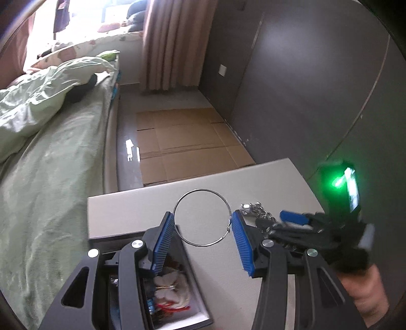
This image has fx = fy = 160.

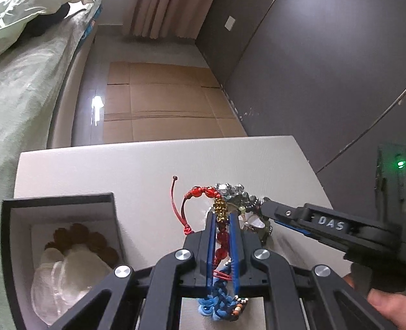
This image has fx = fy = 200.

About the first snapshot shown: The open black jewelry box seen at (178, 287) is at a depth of 0.143 m.
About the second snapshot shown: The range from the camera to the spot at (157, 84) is 1.023 m.
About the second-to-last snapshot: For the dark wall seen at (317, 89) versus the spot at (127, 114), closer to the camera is the dark wall seen at (317, 89).
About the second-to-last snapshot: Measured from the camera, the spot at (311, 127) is 0.561 m away.
